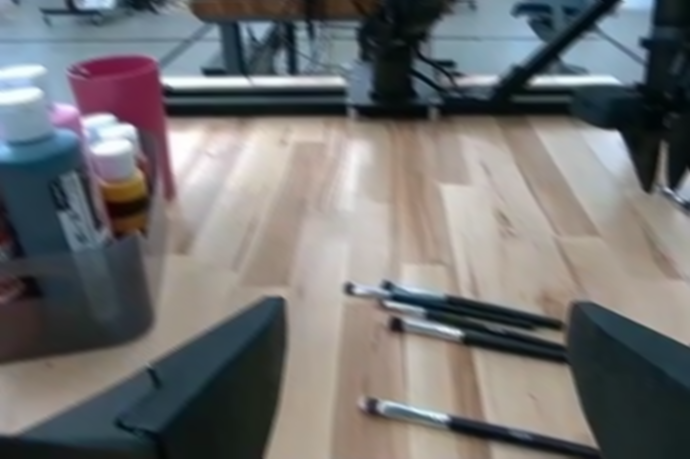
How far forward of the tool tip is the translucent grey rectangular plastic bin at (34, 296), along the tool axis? 20.5 centimeters
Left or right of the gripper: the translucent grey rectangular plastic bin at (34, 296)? left
